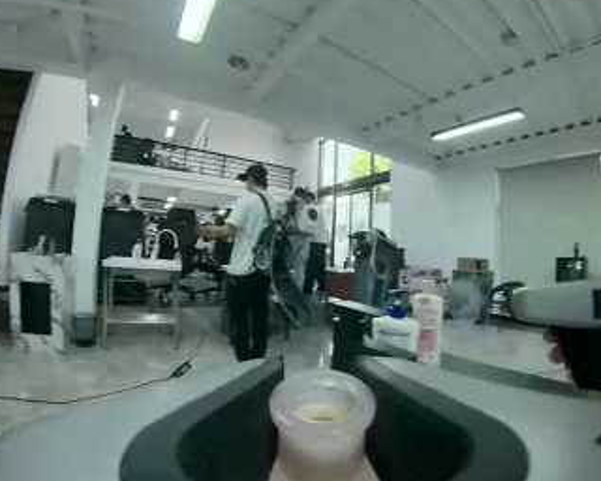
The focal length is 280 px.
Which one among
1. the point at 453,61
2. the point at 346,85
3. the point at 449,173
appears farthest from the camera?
the point at 449,173

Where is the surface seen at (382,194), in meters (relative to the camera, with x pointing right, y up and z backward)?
(1.671, 0.933, -5.591)

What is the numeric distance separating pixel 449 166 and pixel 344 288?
3.205 m

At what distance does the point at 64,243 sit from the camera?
8.527 ft

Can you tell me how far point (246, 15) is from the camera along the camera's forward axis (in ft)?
6.717

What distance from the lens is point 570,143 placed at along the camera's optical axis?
10.155 ft

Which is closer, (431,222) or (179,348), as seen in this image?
(179,348)

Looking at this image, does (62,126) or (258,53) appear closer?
(258,53)

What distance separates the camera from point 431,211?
527.4 centimetres

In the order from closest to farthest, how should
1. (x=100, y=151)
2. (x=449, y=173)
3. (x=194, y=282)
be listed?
(x=100, y=151)
(x=194, y=282)
(x=449, y=173)

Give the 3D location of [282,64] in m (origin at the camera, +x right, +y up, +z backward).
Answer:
(-0.194, 1.730, -2.494)

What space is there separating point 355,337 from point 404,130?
399.8 centimetres

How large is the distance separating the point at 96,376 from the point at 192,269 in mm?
1822

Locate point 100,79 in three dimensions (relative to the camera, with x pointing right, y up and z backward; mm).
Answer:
(-2277, 1746, -2540)

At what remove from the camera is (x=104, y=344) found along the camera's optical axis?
2.409 m

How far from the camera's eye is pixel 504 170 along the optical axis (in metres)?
4.203

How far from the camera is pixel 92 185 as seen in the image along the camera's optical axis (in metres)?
2.596

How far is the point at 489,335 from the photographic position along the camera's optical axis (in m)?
3.433

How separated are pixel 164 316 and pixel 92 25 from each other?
3.102 meters

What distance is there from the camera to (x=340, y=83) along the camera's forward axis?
3.040 meters

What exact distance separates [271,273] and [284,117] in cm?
242.6

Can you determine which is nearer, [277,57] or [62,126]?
[277,57]

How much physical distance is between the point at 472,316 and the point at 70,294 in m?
5.507
